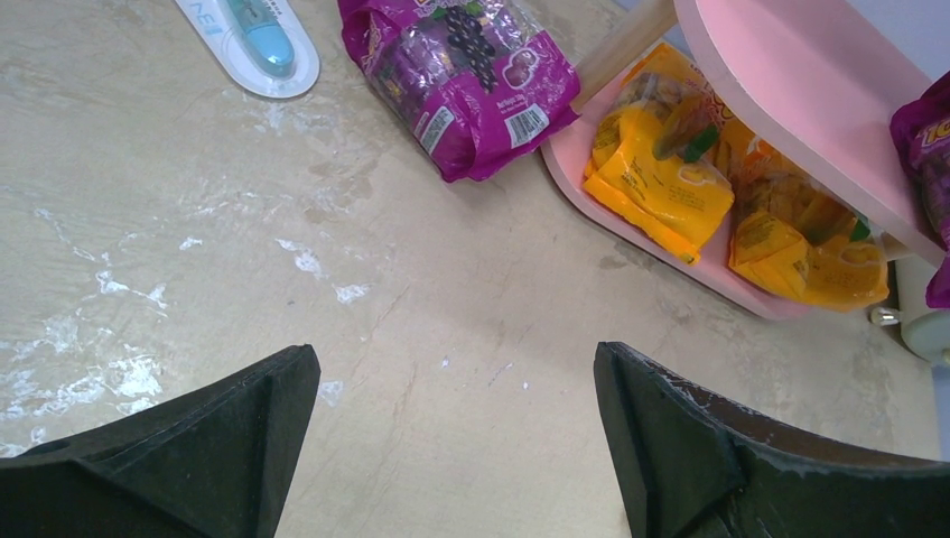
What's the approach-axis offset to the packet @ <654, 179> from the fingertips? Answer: The axial distance from the jaws to the packet @ <654, 179> is 25.7 cm.
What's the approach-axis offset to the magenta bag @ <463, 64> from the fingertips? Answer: The axial distance from the jaws to the magenta bag @ <463, 64> is 27.2 cm.
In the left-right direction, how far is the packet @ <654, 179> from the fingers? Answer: Lining my fingers up with the packet @ <654, 179> takes a sideways move of 15.7 cm to the right.
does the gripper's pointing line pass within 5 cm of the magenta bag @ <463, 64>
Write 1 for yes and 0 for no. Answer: 1
